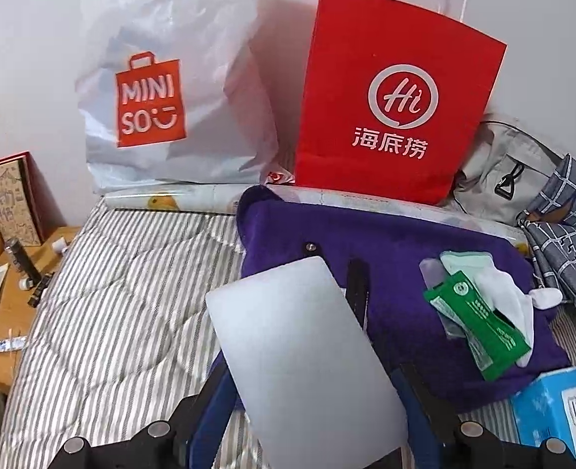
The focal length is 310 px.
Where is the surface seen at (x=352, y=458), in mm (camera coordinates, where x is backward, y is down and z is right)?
(-77, 70, 19)

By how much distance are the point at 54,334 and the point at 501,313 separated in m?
0.45

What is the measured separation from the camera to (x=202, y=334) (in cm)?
25.4

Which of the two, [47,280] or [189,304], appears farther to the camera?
[47,280]

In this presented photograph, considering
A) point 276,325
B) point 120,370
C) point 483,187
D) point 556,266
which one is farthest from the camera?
point 483,187

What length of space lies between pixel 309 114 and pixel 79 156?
44.6 centimetres

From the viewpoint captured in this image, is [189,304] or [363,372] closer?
[363,372]

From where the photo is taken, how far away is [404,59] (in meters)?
0.29

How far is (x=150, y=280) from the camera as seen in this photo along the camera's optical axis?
29.1 cm

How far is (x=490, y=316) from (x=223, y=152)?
0.33m

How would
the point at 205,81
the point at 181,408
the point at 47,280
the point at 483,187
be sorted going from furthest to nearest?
1. the point at 47,280
2. the point at 483,187
3. the point at 205,81
4. the point at 181,408

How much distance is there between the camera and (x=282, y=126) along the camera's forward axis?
1.375 ft

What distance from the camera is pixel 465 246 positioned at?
0.34 m

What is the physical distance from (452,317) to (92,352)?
348 millimetres

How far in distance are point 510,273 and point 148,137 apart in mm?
461

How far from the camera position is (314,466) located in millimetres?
75

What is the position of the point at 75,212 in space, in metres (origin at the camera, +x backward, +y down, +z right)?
(-0.578, -0.072, -0.479)

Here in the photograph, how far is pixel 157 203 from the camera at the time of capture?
0.35 metres

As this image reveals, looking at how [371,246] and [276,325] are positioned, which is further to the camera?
[371,246]

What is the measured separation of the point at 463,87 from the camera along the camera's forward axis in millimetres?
299

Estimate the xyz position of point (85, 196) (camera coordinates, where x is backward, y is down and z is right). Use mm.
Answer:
(-552, -99, -427)

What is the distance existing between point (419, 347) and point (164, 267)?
0.27 metres

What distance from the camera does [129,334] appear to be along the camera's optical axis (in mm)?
245
